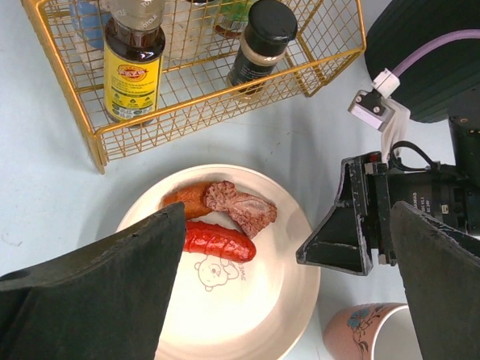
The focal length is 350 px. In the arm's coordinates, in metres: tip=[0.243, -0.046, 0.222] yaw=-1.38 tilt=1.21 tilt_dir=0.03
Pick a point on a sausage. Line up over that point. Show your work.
Sausage: pixel (217, 240)
Spot straight below the gripper: (209, 246)
Error right in the picture ≈ 0.006 m
Error up in the picture ≈ 0.005 m
Picture right, in the arm's axes = (cos(yaw), sin(yaw)) = (cos(-1.38), sin(-1.38)) = (0.190, -0.982)
Picture up, in the arm's axes = (-sin(yaw), cos(yaw)) = (0.982, 0.190)
Move = error right · picture right + error up · picture up = 0.006 · (0.190, -0.982) + 0.005 · (0.982, 0.190) = (0.006, -0.005) m
New position = tip + move = (0.243, -0.046) + (0.006, -0.005) = (0.249, -0.051) m
Distance to move = √(0.006² + (-0.005)²) = 0.008 m
Lined up already (within 0.02 m)? 0.008 < 0.02, so yes
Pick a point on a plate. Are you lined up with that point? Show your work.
Plate: pixel (253, 311)
Spot straight below the gripper: (209, 246)
Error right in the picture ≈ 0.051 m
Error up in the picture ≈ -0.061 m
Picture right, in the arm's axes = (cos(yaw), sin(yaw)) = (cos(-1.38), sin(-1.38)) = (0.190, -0.982)
Picture up, in the arm's axes = (-sin(yaw), cos(yaw)) = (0.982, 0.190)
Move = error right · picture right + error up · picture up = 0.051 · (0.190, -0.982) + (-0.061) · (0.982, 0.190) = (-0.050, -0.062) m
New position = tip + move = (0.243, -0.046) + (-0.050, -0.062) = (0.193, -0.108) m
Distance to move = √((-0.050)² + (-0.062)²) = 0.080 m
Lined up (within 0.02 m)? 0.080 ≥ 0.02, so no
